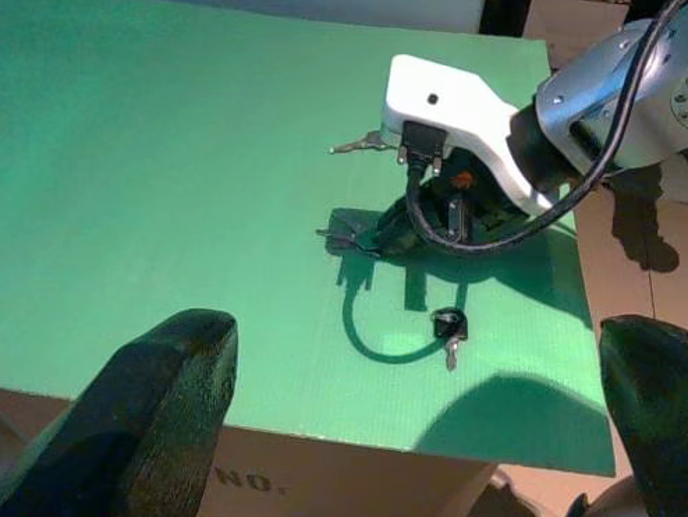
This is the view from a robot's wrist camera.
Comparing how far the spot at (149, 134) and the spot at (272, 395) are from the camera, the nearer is the spot at (272, 395).
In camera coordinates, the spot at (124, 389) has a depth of 6.8cm.
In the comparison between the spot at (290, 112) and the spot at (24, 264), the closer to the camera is the spot at (24, 264).
